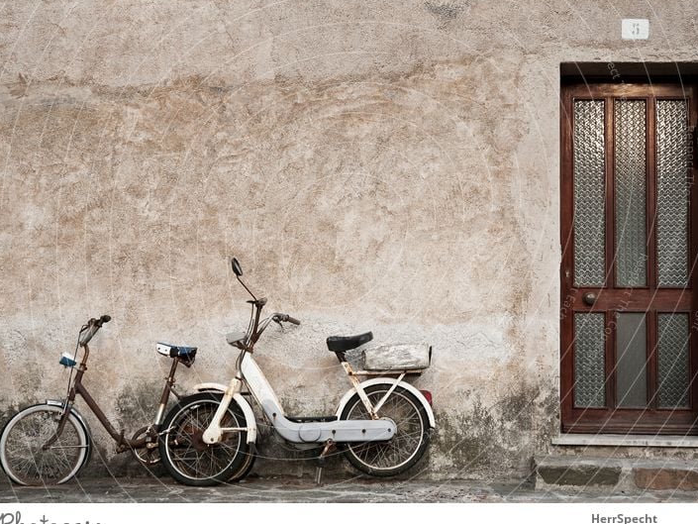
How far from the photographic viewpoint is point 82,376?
6.90 metres

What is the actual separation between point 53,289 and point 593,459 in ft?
12.9

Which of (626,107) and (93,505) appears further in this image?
(626,107)

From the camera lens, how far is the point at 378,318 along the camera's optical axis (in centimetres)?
686

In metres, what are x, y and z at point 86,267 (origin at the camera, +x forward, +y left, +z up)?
(6.98, 1.87, -0.04)

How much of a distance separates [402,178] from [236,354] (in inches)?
66.9

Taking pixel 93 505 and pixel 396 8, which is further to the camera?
pixel 396 8

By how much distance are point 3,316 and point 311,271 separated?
2.23 metres

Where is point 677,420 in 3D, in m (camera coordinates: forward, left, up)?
(6.94, -2.32, -1.12)

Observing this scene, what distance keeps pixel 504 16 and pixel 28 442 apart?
4.43m

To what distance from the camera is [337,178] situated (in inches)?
272

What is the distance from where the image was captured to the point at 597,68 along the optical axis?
6.91 meters

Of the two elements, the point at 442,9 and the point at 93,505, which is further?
the point at 442,9

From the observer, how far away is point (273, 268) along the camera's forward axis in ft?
22.7

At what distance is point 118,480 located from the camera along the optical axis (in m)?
6.80

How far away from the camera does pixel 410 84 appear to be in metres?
6.90

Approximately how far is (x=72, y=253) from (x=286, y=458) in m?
2.10

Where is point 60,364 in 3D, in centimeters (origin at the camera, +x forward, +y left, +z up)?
(685, 201, -71)

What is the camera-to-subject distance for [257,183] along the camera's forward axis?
6.93 meters

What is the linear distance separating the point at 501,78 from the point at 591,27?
72 centimetres

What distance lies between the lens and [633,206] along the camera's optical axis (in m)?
6.99
